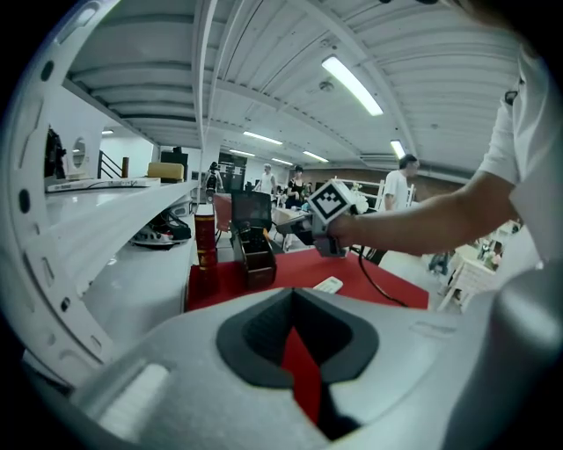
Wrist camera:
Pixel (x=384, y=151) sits 3.299m from the camera.
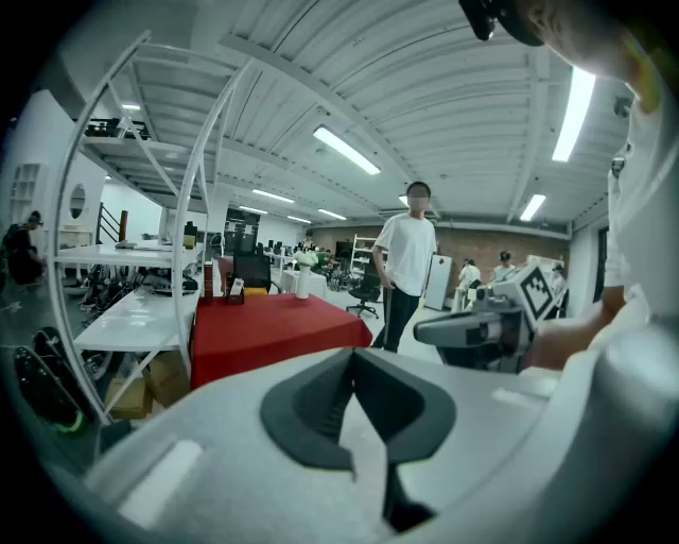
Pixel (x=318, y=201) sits 5.271m from the camera.
